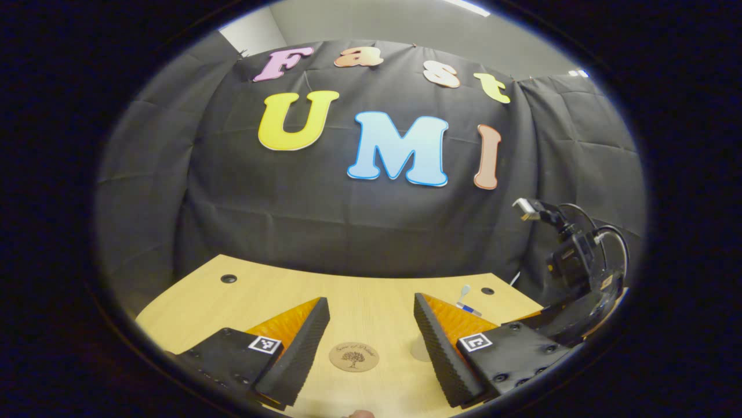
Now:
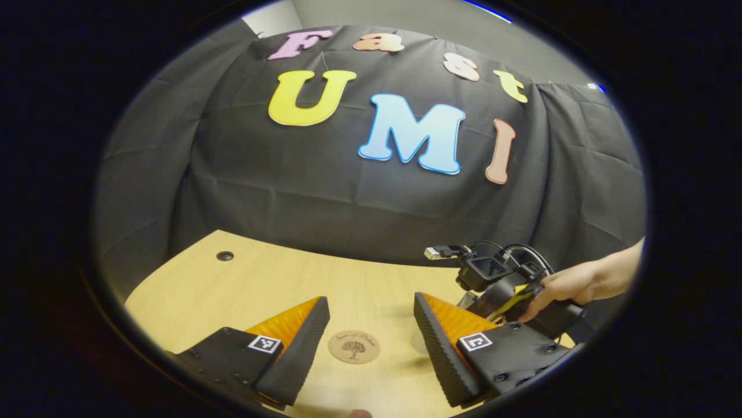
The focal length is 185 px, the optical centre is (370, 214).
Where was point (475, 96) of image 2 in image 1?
[456, 103]
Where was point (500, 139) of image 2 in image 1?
[486, 144]
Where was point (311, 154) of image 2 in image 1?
[302, 177]
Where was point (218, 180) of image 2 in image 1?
[217, 206]
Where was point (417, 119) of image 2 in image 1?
[401, 135]
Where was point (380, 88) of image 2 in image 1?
[363, 106]
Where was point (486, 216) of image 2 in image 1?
[480, 223]
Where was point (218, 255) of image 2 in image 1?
[222, 278]
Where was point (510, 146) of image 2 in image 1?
[497, 149]
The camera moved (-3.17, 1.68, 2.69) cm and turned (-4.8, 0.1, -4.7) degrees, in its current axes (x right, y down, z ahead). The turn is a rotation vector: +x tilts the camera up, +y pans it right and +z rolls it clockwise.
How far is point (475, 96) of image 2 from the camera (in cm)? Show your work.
Match in image 1: (456, 103)
Lens distortion: too large to triangulate
Depth by eye: about 67.1 cm
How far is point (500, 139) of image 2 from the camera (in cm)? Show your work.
Match in image 1: (486, 144)
Lens distortion: too large to triangulate
Depth by eye: about 70.9 cm
